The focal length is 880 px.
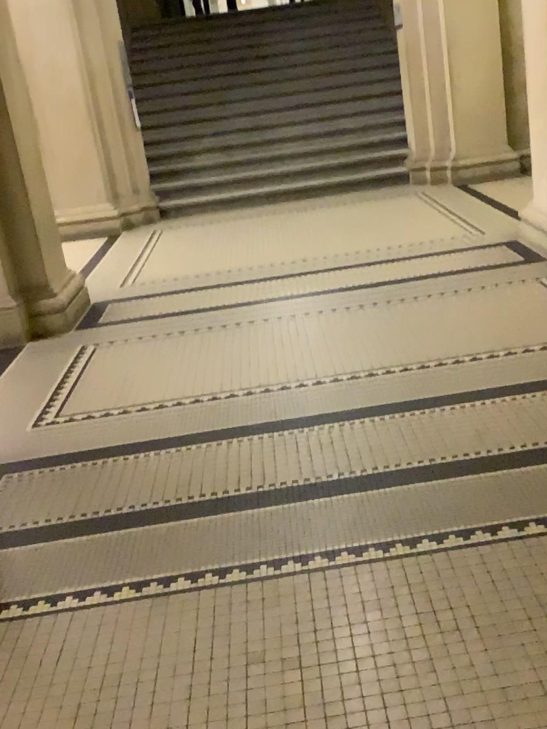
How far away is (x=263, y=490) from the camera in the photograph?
3.05 meters

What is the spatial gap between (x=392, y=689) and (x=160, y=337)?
3.18 m

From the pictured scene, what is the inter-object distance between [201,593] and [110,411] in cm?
158

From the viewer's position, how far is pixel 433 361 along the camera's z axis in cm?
399

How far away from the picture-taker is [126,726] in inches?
81.1

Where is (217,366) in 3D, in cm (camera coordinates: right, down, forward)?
(-27, 1, 436)

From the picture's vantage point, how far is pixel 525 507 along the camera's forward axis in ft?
8.76

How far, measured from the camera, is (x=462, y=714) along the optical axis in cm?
192

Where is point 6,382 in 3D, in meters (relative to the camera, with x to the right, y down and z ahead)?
(-1.33, 0.09, 4.51)

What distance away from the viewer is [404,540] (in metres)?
2.63

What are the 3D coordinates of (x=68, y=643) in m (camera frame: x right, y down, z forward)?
(-0.53, 0.73, 2.40)

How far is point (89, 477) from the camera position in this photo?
336 cm

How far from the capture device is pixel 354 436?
3346mm

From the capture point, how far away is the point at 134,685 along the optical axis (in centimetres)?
220
